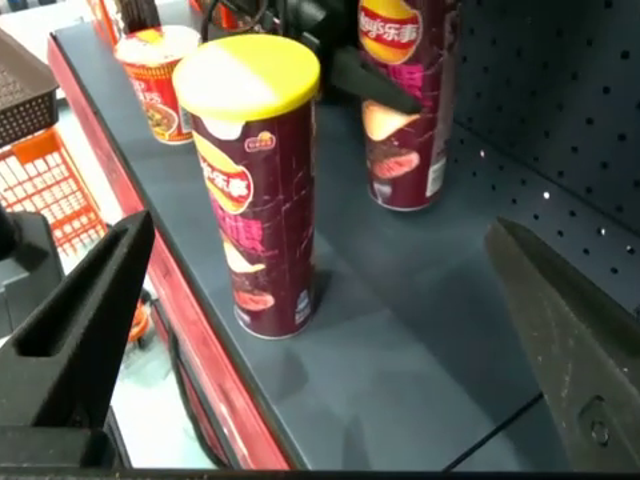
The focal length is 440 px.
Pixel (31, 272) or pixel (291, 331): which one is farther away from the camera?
Pixel (31, 272)

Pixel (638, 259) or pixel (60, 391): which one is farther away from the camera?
Pixel (638, 259)

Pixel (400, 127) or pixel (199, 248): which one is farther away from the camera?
Pixel (199, 248)

